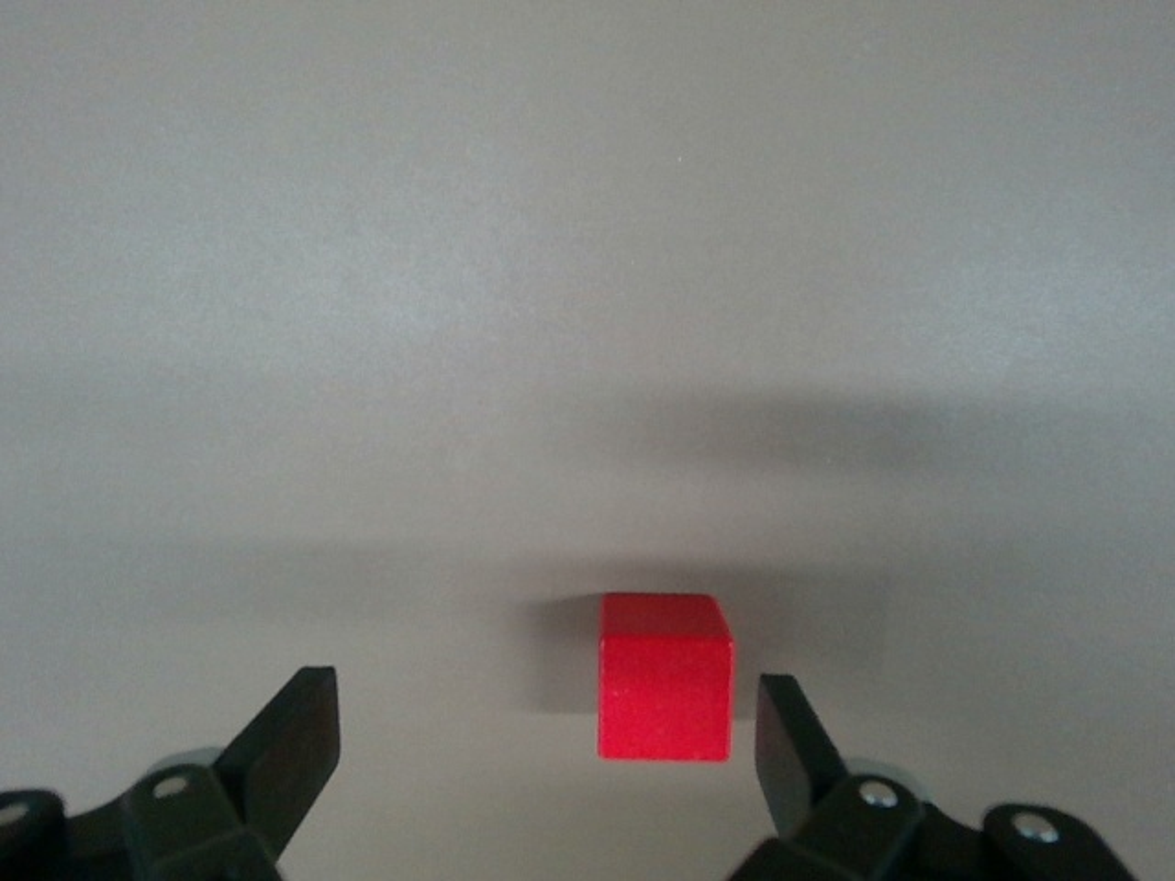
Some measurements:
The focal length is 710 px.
width of the red block near (667, 646)? Round it.
Something like 5 centimetres.
Where along the depth axis is the red block near (667, 646), counting from the camera? Round it.
26 centimetres.
